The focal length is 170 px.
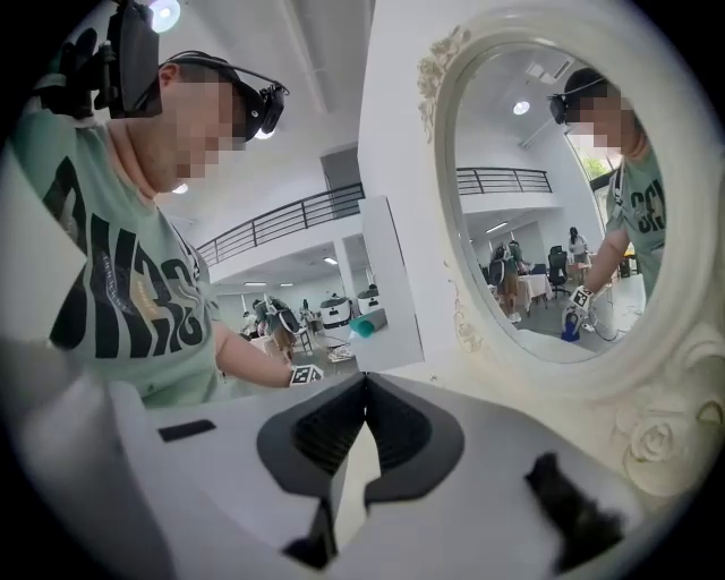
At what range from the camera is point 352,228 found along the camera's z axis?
382.4cm

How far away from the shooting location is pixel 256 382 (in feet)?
1.39

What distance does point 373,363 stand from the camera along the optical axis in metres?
1.50

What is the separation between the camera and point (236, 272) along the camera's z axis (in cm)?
414.1

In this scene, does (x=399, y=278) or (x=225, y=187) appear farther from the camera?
(x=225, y=187)

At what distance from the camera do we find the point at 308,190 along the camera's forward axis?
3967 millimetres

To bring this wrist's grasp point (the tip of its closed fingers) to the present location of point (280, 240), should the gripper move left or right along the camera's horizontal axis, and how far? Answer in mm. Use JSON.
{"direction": "left", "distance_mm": 2176}

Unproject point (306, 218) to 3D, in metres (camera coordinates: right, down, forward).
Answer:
(-1.515, -1.830, 4.046)

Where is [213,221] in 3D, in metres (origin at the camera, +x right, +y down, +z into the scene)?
(-4.746, -2.135, 4.085)

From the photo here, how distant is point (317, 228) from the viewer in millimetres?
3924

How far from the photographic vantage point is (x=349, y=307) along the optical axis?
3.27 meters

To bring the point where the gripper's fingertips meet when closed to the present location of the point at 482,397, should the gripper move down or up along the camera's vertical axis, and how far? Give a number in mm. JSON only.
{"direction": "down", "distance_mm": 203}

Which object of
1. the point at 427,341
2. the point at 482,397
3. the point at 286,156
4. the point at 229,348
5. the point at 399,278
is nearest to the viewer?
the point at 482,397

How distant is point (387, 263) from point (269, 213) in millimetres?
4224

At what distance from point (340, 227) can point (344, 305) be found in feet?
6.25

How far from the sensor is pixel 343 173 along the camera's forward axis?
3.88 m

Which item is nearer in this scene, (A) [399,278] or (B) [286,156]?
(A) [399,278]

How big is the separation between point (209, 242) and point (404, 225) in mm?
6123

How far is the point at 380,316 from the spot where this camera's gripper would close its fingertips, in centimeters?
148.2

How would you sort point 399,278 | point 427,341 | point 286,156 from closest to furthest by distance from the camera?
point 427,341, point 399,278, point 286,156

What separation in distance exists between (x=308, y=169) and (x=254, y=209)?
186.1cm

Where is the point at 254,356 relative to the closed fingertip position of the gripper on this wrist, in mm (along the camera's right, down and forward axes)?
(-321, 142, 327)

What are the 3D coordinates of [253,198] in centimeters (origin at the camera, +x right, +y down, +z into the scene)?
(-319.0, -258.1, 400.4)

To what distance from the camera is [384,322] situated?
5.086 ft

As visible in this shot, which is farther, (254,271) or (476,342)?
(254,271)

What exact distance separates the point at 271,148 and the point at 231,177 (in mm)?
1523

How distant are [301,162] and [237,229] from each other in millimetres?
2615
